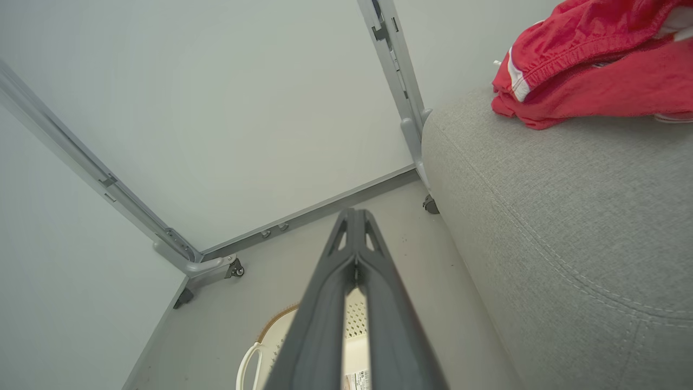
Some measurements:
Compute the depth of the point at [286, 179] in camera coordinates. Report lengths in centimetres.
92.1
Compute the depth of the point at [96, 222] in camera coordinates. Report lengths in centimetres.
76.3
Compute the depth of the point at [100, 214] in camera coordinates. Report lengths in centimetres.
78.0
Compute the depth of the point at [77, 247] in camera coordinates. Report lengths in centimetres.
69.8
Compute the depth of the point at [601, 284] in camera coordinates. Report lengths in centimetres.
18.7
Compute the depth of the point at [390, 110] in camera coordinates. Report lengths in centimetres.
80.3
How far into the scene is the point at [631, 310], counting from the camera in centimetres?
17.0
